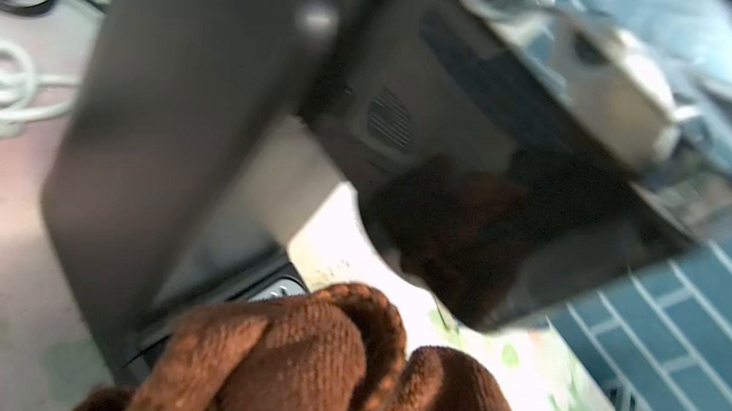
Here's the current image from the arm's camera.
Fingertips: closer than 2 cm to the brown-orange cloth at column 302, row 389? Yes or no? no
